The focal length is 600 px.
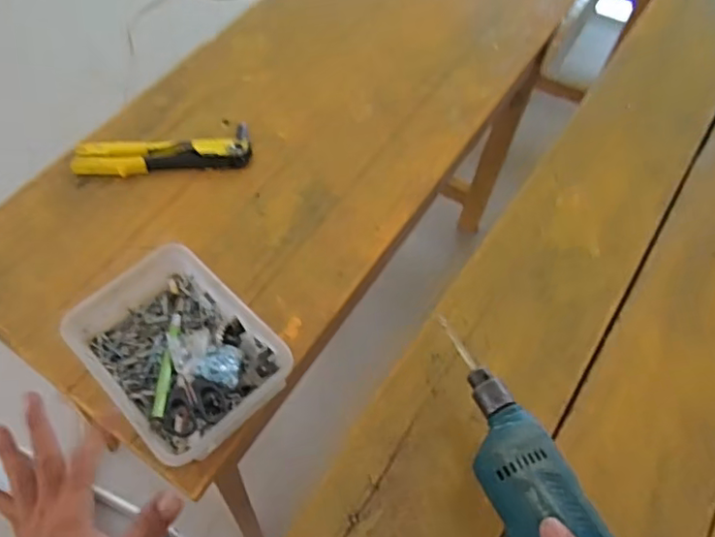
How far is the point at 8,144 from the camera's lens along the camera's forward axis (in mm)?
1982

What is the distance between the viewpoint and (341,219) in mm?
803

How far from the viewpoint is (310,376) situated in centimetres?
140.5

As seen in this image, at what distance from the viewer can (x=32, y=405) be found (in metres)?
0.46

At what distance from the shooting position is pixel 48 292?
28.47 inches

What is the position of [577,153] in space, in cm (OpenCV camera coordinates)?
(30.2, -16.0, 86.3)

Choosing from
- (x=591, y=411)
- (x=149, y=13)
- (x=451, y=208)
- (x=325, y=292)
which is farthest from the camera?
(x=149, y=13)

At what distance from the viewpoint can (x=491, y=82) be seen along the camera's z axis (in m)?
0.99

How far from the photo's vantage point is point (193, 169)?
83.5cm

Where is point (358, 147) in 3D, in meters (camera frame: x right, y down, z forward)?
(0.000, -0.177, 0.877)

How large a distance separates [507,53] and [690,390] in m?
0.60

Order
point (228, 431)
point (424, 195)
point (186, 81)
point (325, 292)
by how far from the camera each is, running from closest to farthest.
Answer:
1. point (228, 431)
2. point (325, 292)
3. point (424, 195)
4. point (186, 81)

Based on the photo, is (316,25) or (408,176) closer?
(408,176)

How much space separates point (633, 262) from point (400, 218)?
0.958 feet

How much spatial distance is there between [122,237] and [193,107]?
10.30 inches

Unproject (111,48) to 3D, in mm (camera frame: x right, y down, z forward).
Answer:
(-860, -769, 2008)

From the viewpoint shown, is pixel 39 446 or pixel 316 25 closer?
pixel 39 446

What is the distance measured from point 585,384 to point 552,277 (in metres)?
0.14

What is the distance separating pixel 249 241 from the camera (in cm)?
77.9

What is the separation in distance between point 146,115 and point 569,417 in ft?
2.32

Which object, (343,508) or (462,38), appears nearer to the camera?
(343,508)

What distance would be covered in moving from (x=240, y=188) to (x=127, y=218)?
0.525 feet

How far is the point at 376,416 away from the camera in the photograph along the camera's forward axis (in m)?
0.65
